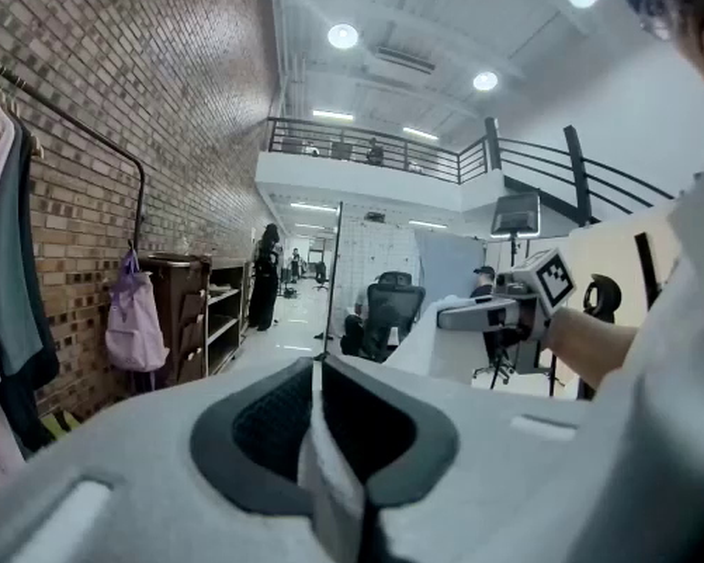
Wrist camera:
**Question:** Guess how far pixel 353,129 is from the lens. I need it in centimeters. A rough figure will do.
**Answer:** 370 cm

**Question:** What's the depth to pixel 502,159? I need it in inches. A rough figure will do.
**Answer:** 121 in

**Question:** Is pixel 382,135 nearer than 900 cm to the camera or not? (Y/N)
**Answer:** Y

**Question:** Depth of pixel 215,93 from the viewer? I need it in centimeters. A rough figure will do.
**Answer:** 130 cm

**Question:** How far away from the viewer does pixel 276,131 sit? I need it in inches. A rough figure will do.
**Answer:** 134 in

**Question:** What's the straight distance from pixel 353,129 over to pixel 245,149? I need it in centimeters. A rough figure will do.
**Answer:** 235 cm

